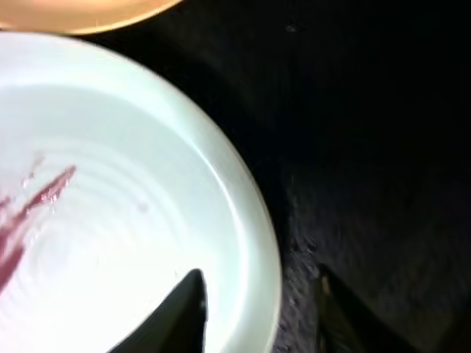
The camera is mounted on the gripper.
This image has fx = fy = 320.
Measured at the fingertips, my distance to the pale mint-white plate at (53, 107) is 10 cm.
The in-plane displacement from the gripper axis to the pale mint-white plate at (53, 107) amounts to 8 cm to the left and 4 cm up.
